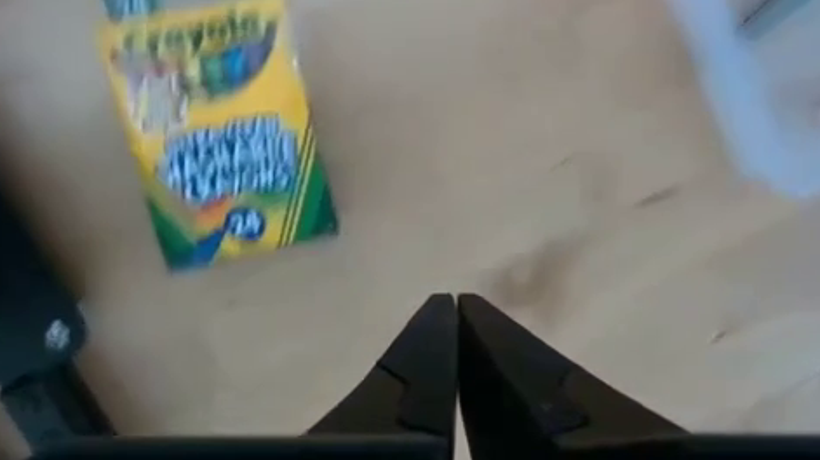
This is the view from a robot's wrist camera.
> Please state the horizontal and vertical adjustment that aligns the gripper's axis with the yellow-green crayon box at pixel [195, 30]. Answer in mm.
Left 83 millimeters / up 52 millimeters
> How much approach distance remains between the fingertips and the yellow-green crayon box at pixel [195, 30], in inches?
4.7 inches
